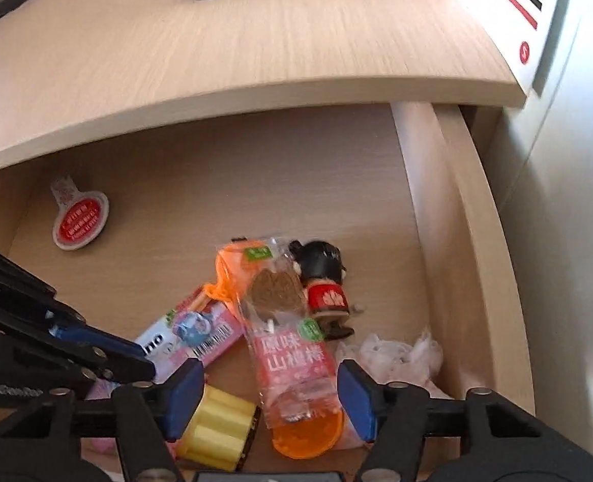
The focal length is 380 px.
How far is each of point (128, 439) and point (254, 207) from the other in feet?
0.791

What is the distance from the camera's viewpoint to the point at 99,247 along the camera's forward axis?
0.293 meters

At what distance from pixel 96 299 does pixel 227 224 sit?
0.121 meters

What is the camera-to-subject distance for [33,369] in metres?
0.129

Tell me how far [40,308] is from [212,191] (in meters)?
0.180

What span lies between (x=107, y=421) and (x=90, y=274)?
243mm

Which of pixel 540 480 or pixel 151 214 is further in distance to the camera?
pixel 151 214

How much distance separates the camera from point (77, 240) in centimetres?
28.5

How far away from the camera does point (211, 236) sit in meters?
0.285

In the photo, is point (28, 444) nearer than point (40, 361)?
Yes

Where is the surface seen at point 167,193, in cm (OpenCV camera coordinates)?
(-11.0, -4.2, 31.1)

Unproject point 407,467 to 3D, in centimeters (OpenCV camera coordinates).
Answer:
(2.0, 3.9, 5.6)

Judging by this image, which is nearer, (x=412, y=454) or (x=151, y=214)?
(x=412, y=454)

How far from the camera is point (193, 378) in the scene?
10.9 cm

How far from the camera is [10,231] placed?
0.305m

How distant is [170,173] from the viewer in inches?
12.72

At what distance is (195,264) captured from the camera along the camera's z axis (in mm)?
274
